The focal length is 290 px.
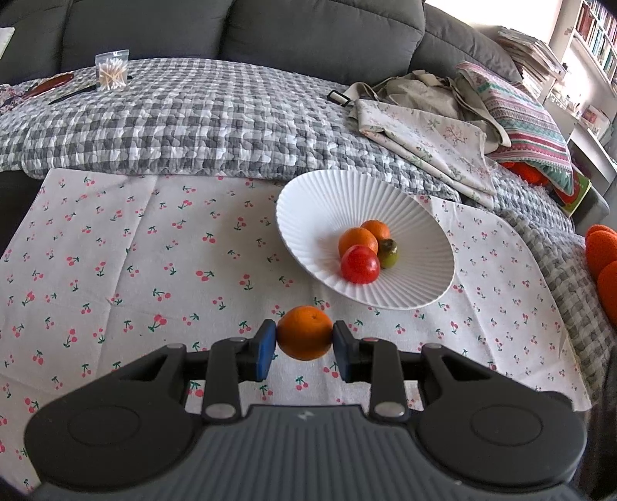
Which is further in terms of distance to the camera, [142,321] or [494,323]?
[494,323]

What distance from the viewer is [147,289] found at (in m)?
0.237

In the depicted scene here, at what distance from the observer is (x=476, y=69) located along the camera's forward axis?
1.871 feet

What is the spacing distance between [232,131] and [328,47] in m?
0.538

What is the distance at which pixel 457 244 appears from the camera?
391 mm

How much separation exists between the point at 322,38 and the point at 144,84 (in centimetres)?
51.4

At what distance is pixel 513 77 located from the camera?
728 millimetres

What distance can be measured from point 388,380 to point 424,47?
101.3 centimetres

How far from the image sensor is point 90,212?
27.6 centimetres

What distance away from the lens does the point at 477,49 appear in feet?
2.245

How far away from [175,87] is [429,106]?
555 millimetres

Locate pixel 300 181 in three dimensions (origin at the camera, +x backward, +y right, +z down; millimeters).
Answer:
(-331, -5, -91)

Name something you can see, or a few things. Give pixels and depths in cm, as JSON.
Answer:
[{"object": "green fruit", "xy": [387, 253], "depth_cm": 29.4}, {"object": "cherry-print cloth", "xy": [115, 251], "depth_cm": 25.2}, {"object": "red tomato", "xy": [358, 264], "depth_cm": 25.5}, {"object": "white ribbed plate", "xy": [320, 204], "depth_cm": 34.0}]

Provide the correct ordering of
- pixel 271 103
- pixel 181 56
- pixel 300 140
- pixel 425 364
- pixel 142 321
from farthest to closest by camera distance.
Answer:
pixel 181 56 → pixel 271 103 → pixel 300 140 → pixel 142 321 → pixel 425 364

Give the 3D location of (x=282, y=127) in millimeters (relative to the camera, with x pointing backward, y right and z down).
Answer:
(-380, -32, -188)

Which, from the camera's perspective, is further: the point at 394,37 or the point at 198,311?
the point at 394,37

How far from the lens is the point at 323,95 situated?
1.895 feet

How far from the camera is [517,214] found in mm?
445
